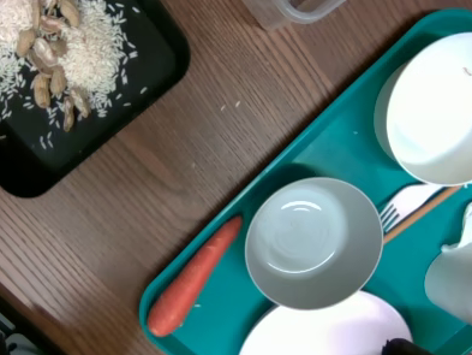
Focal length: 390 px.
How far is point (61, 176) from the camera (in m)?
0.35
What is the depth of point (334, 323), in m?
0.41
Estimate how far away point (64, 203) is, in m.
0.36
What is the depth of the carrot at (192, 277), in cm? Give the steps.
True size ≈ 13.1 cm
Opposite edges: (154, 335), (232, 217)
Size in pixels = √((232 − 154)² + (335 − 217)²) = 141 px
Distance from the camera = focal length × true size / size in pixels = 390 × 13.1 / 141 = 36.2 cm
